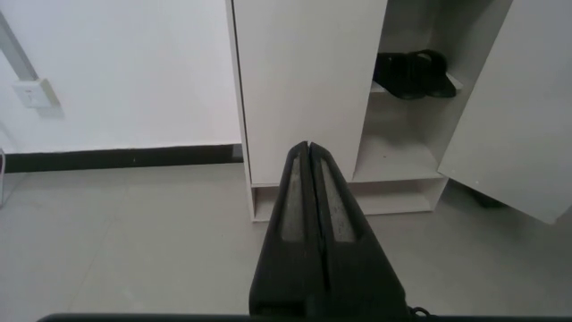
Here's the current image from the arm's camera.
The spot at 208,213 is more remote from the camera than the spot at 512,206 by 17.5 cm.
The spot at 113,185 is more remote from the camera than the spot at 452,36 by 21.7 cm.
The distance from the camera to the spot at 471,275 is 66.1 cm.
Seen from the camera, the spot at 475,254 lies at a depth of 70.1 cm.
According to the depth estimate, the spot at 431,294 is 62.8 cm from the camera.
